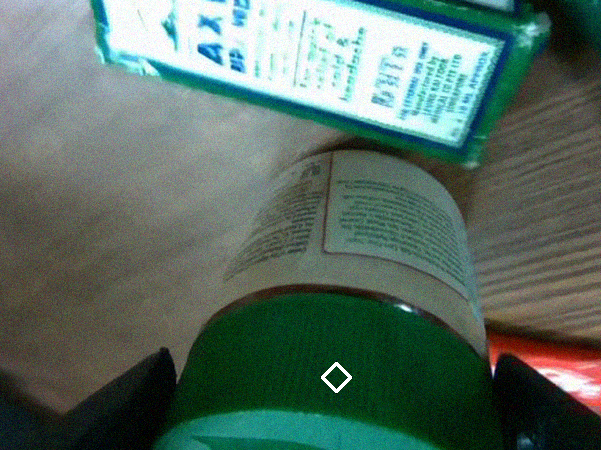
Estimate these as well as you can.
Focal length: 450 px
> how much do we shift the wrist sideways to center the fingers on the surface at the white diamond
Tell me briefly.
Looks like 0.1 cm right.
